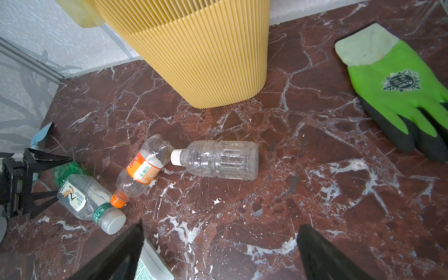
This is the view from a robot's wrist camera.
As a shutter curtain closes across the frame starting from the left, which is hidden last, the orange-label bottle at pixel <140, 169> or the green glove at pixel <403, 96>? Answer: the green glove
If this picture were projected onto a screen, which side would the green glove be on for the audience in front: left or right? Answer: right
